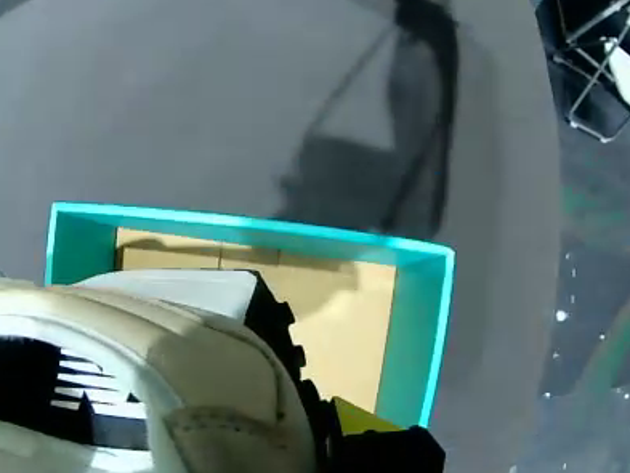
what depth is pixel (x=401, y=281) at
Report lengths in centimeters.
38.8
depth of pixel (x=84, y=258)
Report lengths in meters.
0.312
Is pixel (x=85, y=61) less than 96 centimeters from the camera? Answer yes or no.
Yes.
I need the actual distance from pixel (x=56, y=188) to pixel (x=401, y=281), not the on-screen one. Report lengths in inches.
19.4
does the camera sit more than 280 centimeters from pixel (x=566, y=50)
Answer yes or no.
No.
